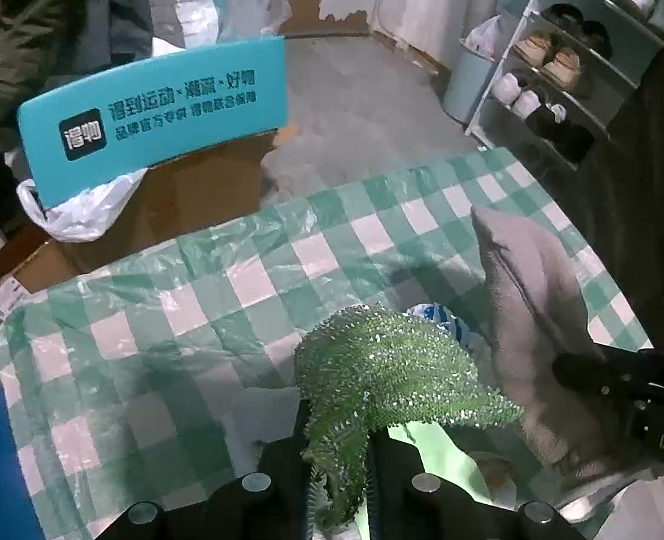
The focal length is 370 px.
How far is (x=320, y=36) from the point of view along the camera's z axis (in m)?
1.487

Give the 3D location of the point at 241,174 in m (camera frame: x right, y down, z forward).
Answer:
(-0.144, -0.154, 0.570)

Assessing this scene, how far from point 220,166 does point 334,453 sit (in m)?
0.508

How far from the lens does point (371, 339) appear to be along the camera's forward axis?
0.117 metres

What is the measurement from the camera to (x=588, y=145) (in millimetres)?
837

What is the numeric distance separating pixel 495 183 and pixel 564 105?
29.93 inches

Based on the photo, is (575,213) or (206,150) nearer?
(206,150)

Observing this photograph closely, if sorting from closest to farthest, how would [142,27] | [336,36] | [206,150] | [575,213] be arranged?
[142,27] < [206,150] < [575,213] < [336,36]

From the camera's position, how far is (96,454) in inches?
7.28

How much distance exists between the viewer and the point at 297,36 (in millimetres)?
1438

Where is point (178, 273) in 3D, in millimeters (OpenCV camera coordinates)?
(-119, 1, 271)

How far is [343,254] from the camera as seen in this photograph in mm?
322

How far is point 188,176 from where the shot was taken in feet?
1.571

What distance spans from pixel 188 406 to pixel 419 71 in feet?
5.311

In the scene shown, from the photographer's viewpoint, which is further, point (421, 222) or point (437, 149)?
point (437, 149)

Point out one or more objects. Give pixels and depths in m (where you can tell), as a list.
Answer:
- teal sign (157, 113): 0.379 m
- shoe rack (581, 46): 0.717 m
- green-and-white checked table (145, 331): 0.246 m
- green glittery mesh scrubber (388, 373)
- grey fleece cloth (527, 306): 0.193 m
- light green cloth (442, 452)

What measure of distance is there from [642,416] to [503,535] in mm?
104

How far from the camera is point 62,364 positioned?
21.0 cm
